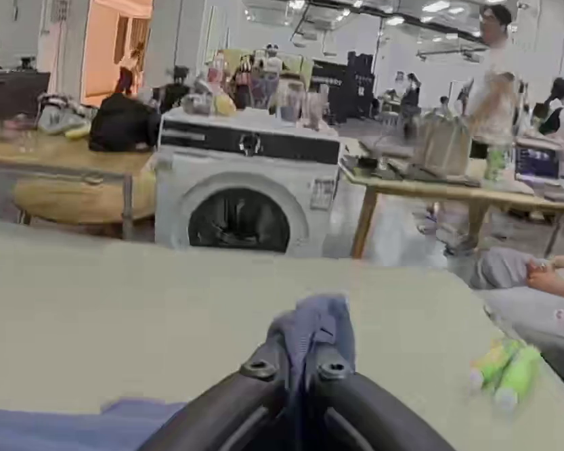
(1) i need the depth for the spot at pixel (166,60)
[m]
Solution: 5.548 metres.
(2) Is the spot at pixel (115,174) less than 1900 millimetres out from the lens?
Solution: Yes.
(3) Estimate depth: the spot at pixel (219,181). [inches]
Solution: 49.3 inches.
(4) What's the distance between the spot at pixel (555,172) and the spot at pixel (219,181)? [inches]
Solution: 59.3 inches.
